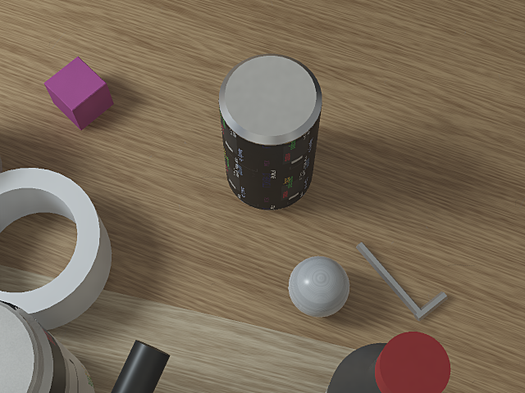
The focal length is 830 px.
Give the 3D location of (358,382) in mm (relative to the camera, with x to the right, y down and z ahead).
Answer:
(47, 91, 407)

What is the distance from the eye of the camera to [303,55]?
67.8cm

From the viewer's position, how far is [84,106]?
63.0 cm

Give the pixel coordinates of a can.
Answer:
[270, 129]

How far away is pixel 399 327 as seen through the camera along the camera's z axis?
23.35 inches

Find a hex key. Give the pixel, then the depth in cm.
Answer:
(399,289), 59.8 cm

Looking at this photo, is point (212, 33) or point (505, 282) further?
point (212, 33)

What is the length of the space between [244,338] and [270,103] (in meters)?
0.173

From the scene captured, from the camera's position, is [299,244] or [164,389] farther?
[299,244]

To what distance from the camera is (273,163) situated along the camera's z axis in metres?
0.543

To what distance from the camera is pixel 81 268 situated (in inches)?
22.01

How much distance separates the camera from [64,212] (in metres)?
0.613

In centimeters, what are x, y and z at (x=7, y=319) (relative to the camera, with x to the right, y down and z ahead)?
(-13.6, 6.6, 44.4)

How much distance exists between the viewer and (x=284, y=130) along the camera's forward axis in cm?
51.6

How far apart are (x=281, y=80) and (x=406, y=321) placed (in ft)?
0.650

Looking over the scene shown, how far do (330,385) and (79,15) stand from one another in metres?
0.403

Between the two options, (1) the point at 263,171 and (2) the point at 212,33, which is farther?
(2) the point at 212,33

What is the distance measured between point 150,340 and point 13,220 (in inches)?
5.51

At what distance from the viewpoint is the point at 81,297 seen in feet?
1.880
